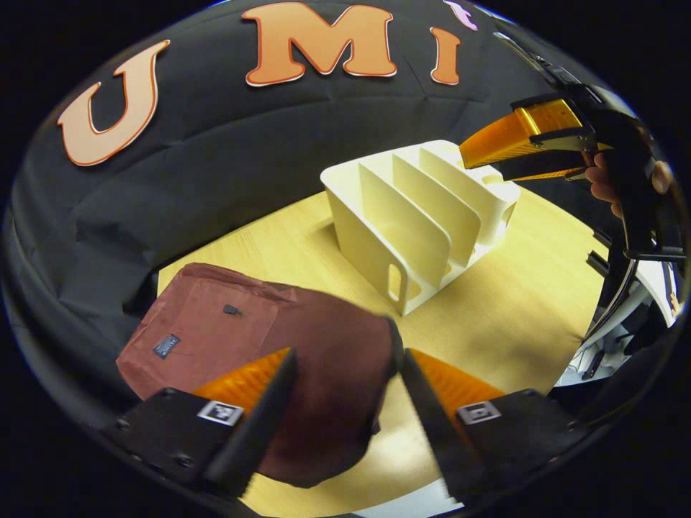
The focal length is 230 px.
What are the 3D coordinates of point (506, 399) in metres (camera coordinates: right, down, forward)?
(0.067, 0.065, 0.060)

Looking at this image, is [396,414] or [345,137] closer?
[396,414]

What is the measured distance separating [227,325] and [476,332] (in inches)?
14.77

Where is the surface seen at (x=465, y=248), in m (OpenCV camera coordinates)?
(0.217, -0.023, 0.378)

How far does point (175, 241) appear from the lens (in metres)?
0.485

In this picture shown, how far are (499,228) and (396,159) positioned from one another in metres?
0.262

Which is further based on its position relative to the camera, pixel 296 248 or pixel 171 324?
pixel 296 248

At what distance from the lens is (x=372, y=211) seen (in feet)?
1.471

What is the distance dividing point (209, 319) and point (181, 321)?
2.26 inches

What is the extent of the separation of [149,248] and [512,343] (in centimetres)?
82.9

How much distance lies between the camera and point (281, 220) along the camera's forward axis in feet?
1.946

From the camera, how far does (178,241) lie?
19.33 inches

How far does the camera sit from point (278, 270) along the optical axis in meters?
0.474

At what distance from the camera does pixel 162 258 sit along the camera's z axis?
495 mm

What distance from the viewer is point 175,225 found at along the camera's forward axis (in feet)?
1.480

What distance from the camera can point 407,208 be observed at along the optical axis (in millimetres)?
345

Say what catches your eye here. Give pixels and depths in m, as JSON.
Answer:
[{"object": "bag", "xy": [268, 331], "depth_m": 0.270}, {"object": "bench", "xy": [531, 316], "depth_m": 0.303}]

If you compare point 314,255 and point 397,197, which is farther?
point 314,255
